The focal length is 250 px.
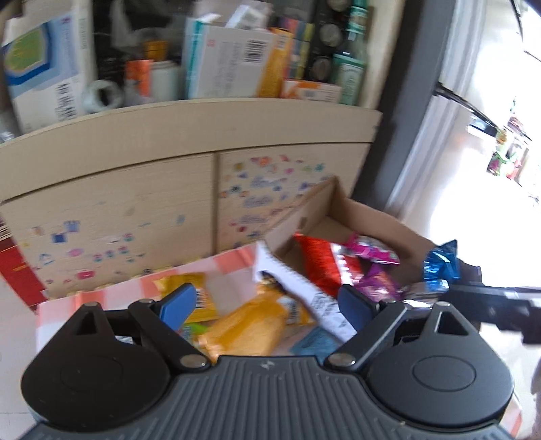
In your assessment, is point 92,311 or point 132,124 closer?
point 92,311

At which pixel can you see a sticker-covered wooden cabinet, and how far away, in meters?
[135,210], 0.253 meters

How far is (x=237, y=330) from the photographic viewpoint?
21.8cm

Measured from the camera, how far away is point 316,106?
0.947 ft

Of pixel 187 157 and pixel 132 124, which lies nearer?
pixel 132 124

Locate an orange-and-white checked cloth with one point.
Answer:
(61, 306)

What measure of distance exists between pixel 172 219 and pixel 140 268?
8.9 cm

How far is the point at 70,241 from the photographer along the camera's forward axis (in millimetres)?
226

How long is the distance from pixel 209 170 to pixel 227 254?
13.5 cm

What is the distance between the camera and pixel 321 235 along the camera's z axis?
394 mm

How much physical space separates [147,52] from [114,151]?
11.0 cm

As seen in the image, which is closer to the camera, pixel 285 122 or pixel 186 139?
pixel 186 139

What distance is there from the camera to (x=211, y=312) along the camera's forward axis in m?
0.27

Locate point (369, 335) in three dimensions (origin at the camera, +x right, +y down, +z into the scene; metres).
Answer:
(0.032, 0.035, 0.070)

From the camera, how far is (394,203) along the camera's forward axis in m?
0.46

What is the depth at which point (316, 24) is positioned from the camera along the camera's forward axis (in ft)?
0.92

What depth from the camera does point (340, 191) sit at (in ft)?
1.30

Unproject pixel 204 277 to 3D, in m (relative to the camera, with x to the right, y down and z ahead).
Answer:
(-0.083, 0.067, 0.321)
